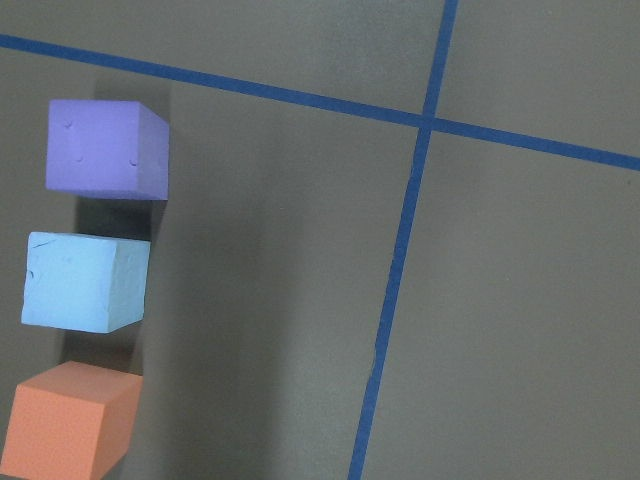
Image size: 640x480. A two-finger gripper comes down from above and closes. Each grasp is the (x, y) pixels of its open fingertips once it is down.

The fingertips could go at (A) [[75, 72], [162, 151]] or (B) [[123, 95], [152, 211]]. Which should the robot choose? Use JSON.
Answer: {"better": "B", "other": "slips"}

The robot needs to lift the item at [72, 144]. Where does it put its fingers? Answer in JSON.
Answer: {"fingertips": [[108, 215], [120, 93]]}

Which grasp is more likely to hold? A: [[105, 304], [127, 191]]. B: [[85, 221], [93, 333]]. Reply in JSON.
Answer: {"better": "B", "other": "finger_hits_object"}

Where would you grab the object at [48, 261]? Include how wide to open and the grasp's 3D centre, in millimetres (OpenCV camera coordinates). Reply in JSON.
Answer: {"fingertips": [[56, 227], [133, 326]], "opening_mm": 90, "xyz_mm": [-161, 28, 330]}

